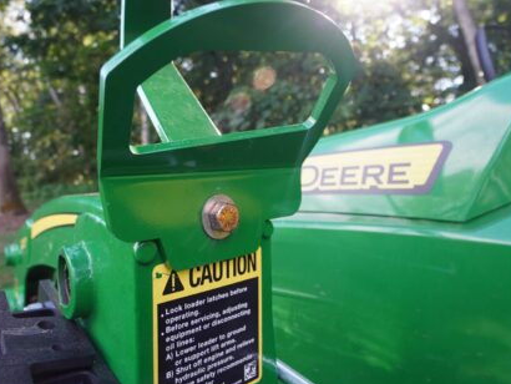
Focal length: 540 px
- Judging by the image, how wide do you think the green metal handle loop is?
a: 3.2in
b: 10.4in
c: 5.8in
- c
- Does a 2.2in opening suffice to grasp the bolt across its width?
a: Yes
b: No
- a
- Please report the distance between the lens and the yellow stripe decal seen at (375, 170).
a: 2.5in
b: 11.5in
c: 5.4in
d: 24.5in
- d
